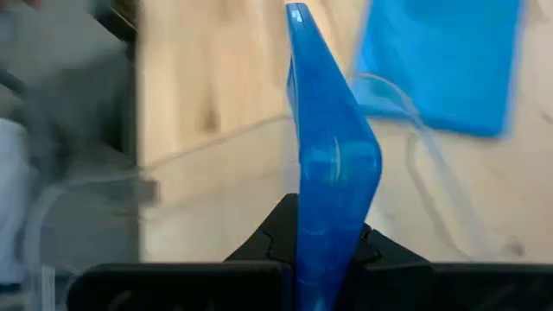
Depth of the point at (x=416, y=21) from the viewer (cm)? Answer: 26.7
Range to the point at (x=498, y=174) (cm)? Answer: 23.1
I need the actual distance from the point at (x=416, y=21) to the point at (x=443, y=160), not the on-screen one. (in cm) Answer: 13.7
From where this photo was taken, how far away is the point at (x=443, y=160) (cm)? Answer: 24.1
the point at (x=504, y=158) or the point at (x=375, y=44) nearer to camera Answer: point at (x=504, y=158)
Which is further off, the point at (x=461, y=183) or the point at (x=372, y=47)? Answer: point at (x=372, y=47)
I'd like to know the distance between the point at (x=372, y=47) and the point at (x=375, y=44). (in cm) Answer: 0.3
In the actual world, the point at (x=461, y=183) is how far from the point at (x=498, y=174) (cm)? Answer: 3.1
